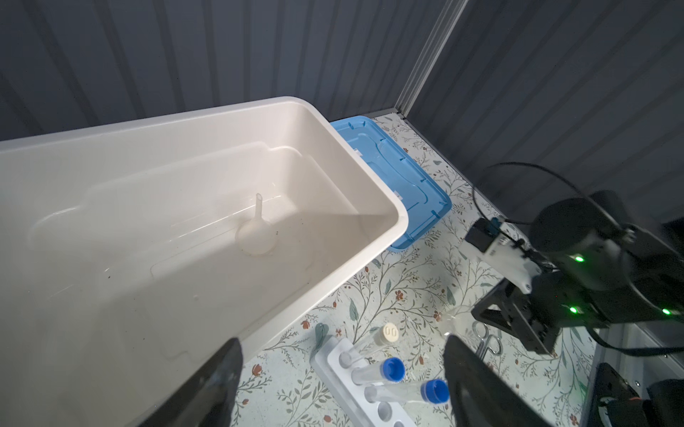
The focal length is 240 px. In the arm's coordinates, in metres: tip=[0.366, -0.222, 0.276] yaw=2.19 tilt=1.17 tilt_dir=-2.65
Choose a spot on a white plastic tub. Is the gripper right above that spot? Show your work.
White plastic tub: pixel (131, 282)
Where the gripper would land: (281, 400)
Gap right in the picture ~ -0.204 m
Gap up in the picture ~ 0.111 m
Picture right, in the arm's axes = (cos(yaw), sin(yaw)) = (cos(2.19), sin(2.19)) = (-0.580, 0.814)
Picture up, in the arm's axes = (-sin(yaw), cos(yaw)) = (-0.814, -0.580)
Move = gap right * picture right + gap up * picture up = -0.204 * (-0.580, 0.814) + 0.111 * (-0.814, -0.580) = (0.028, -0.230) m
Target = tip + move = (0.366, -0.222) + (0.028, -0.230) = (0.394, -0.452) m
Distance to move = sqrt(0.028**2 + (-0.230)**2) = 0.232 m
Lined up (within 0.02 m)? 0.232 >= 0.02, so no
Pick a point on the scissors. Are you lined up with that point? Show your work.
Scissors: pixel (483, 347)
Where the gripper would land: (281, 400)
Gap right in the picture ~ 0.326 m
Gap up in the picture ~ 0.068 m
Picture right, in the arm's axes = (cos(yaw), sin(yaw)) = (cos(2.19), sin(2.19)) = (-0.580, 0.814)
Picture up, in the arm's axes = (-sin(yaw), cos(yaw)) = (-0.814, -0.580)
Move = gap right * picture right + gap up * picture up = 0.326 * (-0.580, 0.814) + 0.068 * (-0.814, -0.580) = (-0.244, 0.226) m
Target = tip + move = (0.366, -0.222) + (-0.244, 0.226) = (0.122, 0.004) m
Distance to move = sqrt((-0.244)**2 + 0.226**2) = 0.333 m
Lined up (within 0.02 m)? 0.333 >= 0.02, so no
